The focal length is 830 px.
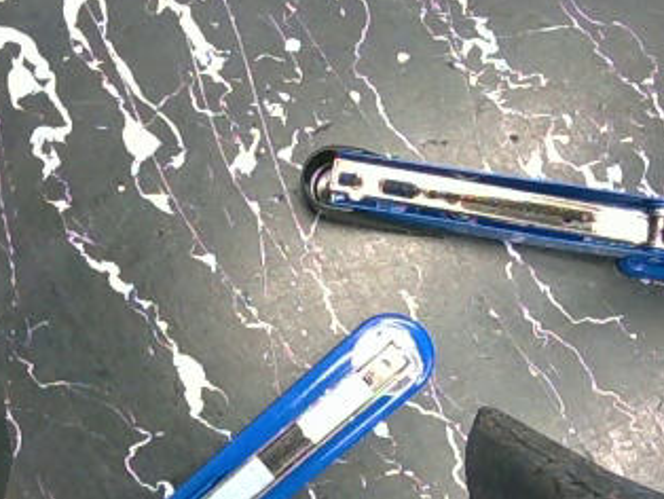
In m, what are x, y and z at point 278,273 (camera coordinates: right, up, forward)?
(-0.024, -0.011, 0.364)

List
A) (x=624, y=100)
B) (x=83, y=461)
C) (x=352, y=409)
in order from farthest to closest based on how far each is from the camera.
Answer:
(x=624, y=100) > (x=83, y=461) > (x=352, y=409)

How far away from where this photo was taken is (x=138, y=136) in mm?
371

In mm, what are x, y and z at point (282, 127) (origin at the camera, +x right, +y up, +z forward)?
(-23, 53, 373)

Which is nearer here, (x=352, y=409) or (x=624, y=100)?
(x=352, y=409)

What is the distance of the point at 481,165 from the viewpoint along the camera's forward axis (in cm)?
37.2

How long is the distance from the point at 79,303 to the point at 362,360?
5.04 inches

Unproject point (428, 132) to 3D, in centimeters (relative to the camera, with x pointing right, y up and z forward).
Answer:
(4.1, 5.0, 37.4)

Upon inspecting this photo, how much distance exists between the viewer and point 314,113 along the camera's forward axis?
374 mm

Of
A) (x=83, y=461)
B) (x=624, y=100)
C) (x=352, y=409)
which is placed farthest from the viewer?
(x=624, y=100)

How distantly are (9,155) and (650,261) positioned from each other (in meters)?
0.28

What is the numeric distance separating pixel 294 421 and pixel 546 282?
12.4 centimetres

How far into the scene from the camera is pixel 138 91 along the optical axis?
0.37 metres

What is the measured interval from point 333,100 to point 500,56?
7.5 cm

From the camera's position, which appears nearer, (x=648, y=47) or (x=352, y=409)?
(x=352, y=409)

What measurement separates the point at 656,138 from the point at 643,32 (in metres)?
0.05

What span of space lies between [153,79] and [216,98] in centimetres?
3.0

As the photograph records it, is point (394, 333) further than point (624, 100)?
No

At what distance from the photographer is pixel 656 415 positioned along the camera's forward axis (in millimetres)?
360

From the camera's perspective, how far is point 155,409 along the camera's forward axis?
356 millimetres

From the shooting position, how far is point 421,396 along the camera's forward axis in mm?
359

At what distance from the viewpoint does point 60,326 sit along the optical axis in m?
0.36

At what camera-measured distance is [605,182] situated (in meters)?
0.37
